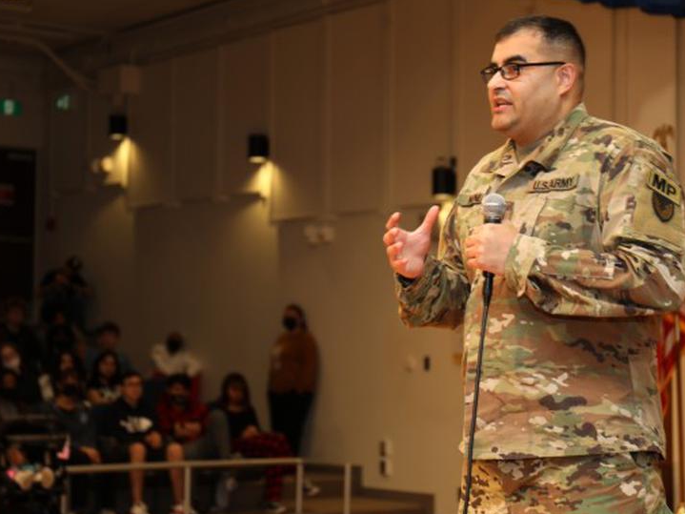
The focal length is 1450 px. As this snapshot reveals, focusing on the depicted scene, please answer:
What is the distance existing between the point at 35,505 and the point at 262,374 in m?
5.79

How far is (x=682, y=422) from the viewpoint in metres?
10.5

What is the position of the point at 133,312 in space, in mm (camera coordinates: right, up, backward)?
(-2510, -665, -17385)

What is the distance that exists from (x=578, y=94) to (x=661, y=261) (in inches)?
20.2

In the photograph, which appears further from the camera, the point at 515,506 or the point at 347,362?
the point at 347,362

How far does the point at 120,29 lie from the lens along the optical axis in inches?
686

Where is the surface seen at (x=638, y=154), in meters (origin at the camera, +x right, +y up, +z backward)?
(0.65, 0.22, -3.16)

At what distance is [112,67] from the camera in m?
17.6

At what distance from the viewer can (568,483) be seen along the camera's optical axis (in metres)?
3.09

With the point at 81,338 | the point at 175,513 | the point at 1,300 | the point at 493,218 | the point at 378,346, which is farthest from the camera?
the point at 1,300

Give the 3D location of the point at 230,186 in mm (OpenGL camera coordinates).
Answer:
(-1228, 770, -15792)

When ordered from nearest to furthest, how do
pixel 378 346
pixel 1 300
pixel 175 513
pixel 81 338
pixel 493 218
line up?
1. pixel 493 218
2. pixel 175 513
3. pixel 378 346
4. pixel 81 338
5. pixel 1 300

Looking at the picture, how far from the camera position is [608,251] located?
3.07 meters

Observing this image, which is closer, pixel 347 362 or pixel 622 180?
pixel 622 180

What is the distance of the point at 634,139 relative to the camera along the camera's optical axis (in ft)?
10.5

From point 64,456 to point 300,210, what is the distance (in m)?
5.48

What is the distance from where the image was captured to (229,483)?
38.7 ft

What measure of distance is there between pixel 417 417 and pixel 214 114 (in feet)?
15.5

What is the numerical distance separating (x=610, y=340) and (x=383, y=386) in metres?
10.5

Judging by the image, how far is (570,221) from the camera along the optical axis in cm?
316

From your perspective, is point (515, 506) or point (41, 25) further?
point (41, 25)

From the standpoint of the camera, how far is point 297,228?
14777 mm

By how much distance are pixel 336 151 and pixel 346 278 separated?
51.0 inches
